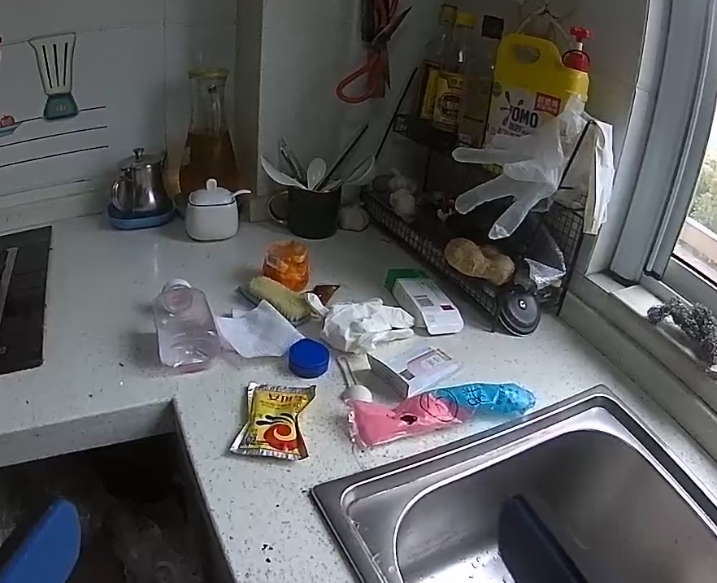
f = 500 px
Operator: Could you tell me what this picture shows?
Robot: It shows a cluttered kitchen corner with packets, boxes, tissues and bottles on a speckled counter beside a metal sink and a window.
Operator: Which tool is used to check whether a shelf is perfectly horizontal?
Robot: A spirit level
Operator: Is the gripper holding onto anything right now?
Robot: No, the gripper's fingers are apart and not holding anything.
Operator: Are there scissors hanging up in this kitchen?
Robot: Yes, with red handles.
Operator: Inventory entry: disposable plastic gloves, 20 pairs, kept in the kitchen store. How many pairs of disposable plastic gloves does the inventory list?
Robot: 20 pairs
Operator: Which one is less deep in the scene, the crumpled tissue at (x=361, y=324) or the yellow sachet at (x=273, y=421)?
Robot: The yellow sachet
